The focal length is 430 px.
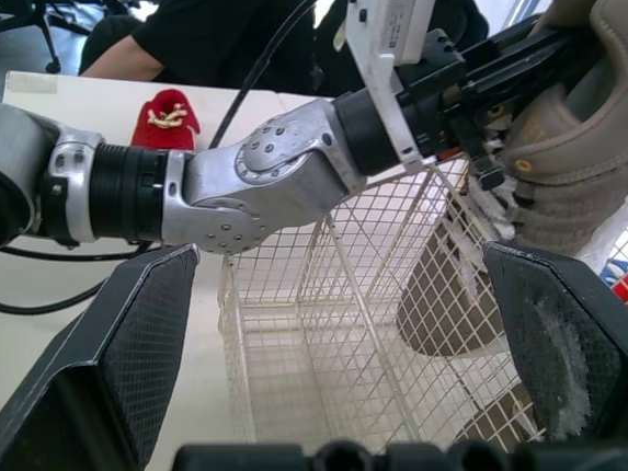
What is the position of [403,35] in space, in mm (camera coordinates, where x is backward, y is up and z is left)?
(-172, 80, -36)

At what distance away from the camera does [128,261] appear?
81 millimetres

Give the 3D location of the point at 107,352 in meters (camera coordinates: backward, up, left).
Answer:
(-0.060, -0.017, 0.029)

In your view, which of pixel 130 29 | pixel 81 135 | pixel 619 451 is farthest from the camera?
pixel 130 29

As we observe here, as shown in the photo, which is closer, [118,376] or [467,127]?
[118,376]

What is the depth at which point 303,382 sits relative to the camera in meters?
0.353

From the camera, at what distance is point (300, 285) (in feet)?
1.294

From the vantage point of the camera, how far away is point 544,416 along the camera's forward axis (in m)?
0.075

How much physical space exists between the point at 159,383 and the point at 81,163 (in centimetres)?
18.2

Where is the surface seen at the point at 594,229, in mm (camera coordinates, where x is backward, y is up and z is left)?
(-217, 3, -144)

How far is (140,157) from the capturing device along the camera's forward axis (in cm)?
23.2

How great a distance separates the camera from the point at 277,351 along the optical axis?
1.214ft

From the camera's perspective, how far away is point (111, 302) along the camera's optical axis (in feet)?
0.223

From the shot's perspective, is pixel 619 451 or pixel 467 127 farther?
pixel 467 127

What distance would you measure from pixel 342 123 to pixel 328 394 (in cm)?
23.0

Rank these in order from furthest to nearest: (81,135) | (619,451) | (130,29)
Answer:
(130,29)
(81,135)
(619,451)

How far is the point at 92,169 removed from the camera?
0.734 feet

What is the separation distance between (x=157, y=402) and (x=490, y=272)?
0.076 m

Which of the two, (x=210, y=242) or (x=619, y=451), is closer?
(x=619, y=451)

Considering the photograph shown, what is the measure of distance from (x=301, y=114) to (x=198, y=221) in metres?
0.081

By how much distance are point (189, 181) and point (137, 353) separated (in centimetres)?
18.0

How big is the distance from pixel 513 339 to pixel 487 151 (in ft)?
0.459

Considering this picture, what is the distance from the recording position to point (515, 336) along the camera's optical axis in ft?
0.281
